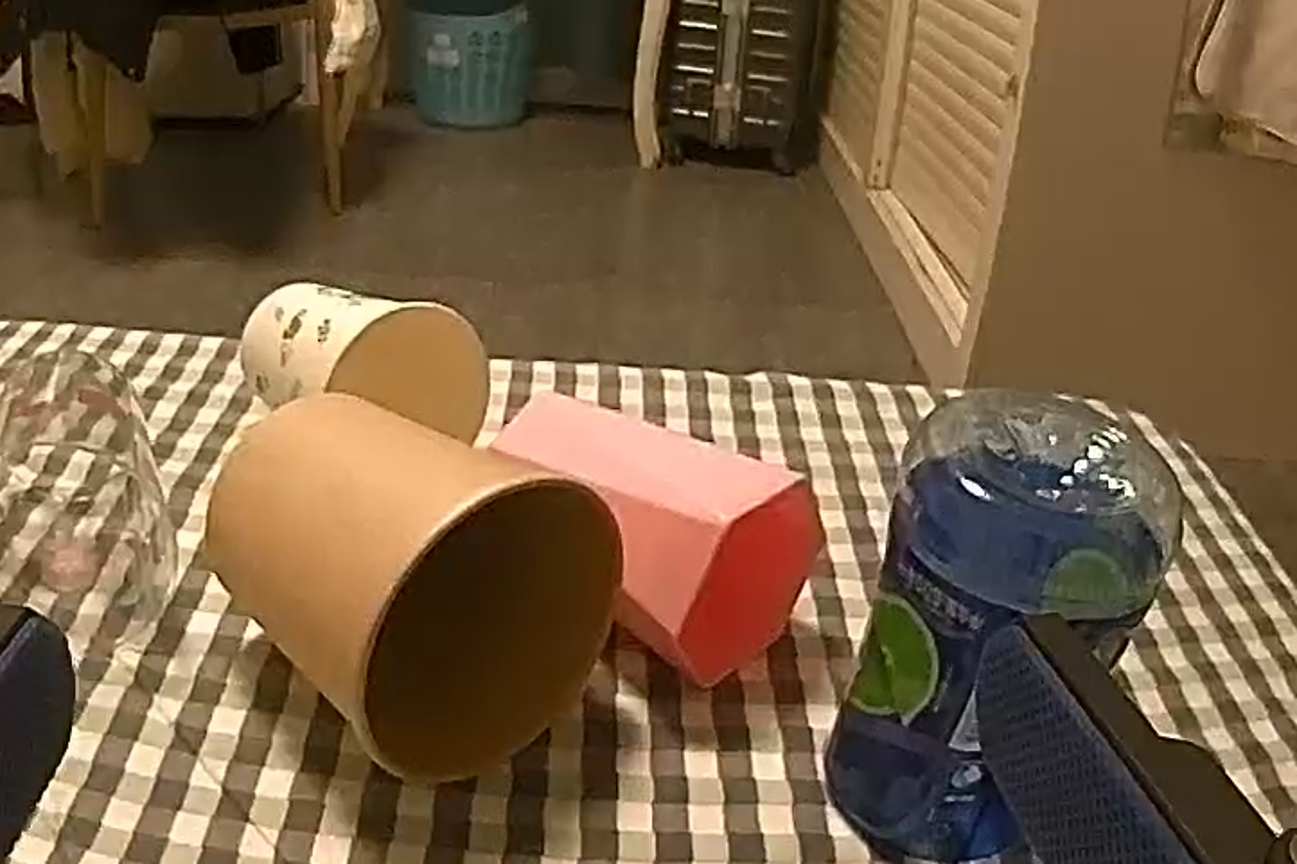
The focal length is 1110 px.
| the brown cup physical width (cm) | 7 |
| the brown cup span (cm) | 12 |
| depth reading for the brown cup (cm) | 25 |
